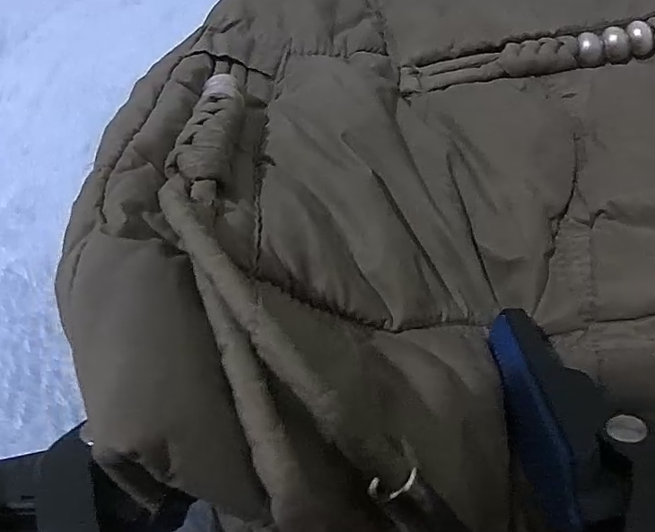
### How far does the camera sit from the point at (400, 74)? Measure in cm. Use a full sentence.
The point at (400, 74) has a depth from the camera of 16 centimetres.

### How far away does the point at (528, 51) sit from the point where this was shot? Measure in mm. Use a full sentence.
The point at (528, 51) lies at roughly 151 millimetres from the camera.

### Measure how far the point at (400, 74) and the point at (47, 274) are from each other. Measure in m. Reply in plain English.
Straight-line distance, the point at (400, 74) to the point at (47, 274): 0.13 metres.

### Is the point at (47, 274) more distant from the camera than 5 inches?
Yes

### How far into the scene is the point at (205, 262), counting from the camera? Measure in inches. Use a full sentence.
The point at (205, 262) is at a depth of 4 inches.

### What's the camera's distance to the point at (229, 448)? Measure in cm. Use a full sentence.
The range from the camera to the point at (229, 448) is 8 centimetres.

